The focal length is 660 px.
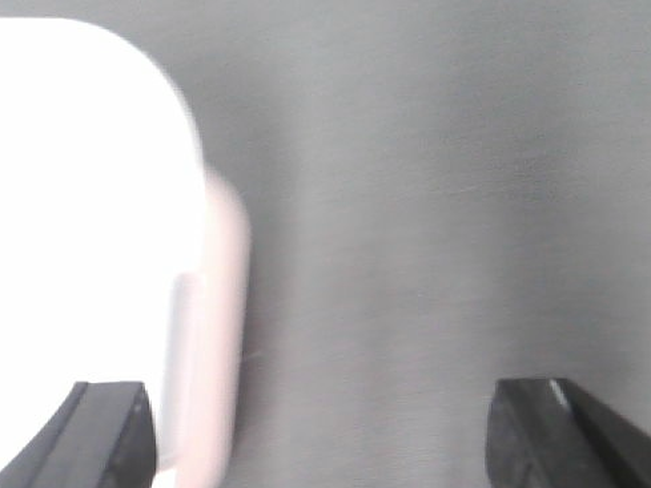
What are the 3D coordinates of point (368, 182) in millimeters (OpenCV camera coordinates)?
(23, -33, 350)

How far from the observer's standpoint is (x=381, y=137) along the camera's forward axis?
35.2cm

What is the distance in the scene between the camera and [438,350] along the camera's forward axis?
1.087 ft

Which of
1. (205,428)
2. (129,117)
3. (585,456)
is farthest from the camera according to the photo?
(205,428)

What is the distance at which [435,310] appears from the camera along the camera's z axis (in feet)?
1.09

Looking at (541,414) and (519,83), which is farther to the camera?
(519,83)

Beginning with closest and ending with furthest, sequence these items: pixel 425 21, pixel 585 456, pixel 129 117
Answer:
pixel 585 456, pixel 129 117, pixel 425 21

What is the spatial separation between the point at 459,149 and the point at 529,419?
0.25 meters

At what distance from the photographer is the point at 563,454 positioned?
0.10 metres

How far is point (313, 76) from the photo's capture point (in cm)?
36.6

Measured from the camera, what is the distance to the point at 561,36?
0.34 meters

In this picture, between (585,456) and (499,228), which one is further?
(499,228)

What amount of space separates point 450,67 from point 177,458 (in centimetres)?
23.6

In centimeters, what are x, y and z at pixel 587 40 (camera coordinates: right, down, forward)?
(13.2, -10.3, 33.8)

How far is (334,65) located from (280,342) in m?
0.15

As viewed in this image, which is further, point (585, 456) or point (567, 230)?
point (567, 230)

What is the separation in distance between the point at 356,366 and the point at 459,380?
5.2 centimetres

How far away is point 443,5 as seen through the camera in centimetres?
35.6

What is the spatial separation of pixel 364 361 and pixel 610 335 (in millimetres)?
118

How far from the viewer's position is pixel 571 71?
1.105ft

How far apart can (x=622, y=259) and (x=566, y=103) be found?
0.271 ft

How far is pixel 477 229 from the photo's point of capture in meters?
0.33

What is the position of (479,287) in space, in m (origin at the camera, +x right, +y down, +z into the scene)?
(0.077, 0.022, 0.329)
